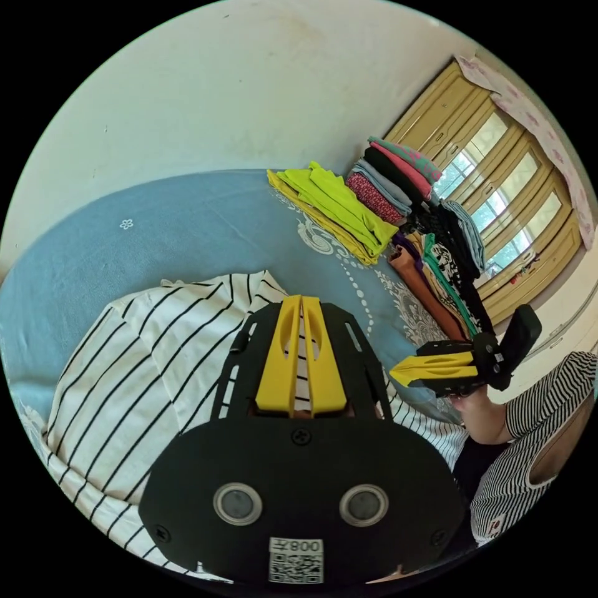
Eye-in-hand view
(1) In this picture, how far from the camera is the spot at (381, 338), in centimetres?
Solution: 46.5 cm from the camera.
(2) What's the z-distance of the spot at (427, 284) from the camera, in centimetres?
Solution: It's roughly 69.4 cm from the lens.
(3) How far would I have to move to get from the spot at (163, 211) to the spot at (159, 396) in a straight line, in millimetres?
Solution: Looks like 420 mm.
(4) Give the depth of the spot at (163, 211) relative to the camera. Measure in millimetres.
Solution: Looks like 336 mm.
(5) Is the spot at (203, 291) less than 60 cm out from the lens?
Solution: Yep.
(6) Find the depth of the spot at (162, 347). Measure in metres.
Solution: The spot at (162, 347) sits about 0.211 m away.
